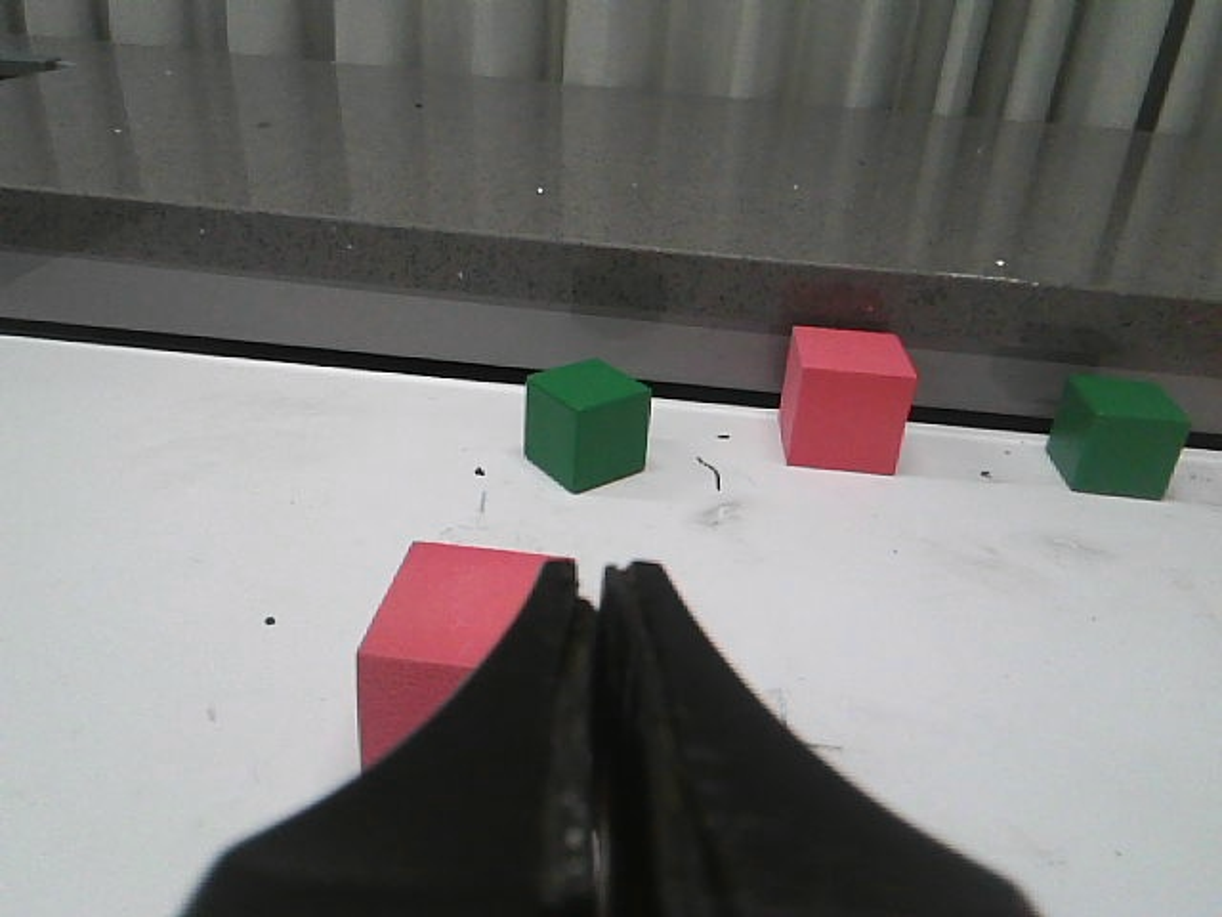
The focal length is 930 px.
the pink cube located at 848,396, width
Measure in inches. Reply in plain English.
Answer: 2.7 inches, roughly.
